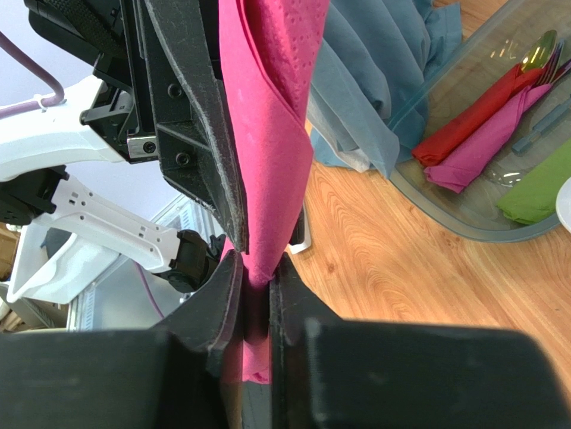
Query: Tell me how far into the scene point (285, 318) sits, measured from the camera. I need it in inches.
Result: 3 in
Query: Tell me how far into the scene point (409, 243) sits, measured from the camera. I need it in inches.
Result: 21 in
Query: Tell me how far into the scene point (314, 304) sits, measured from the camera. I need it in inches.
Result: 4 in
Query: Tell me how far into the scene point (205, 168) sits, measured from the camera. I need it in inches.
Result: 6 in
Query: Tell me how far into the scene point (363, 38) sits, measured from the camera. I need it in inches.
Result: 19 in
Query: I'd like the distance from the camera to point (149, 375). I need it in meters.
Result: 0.04 m
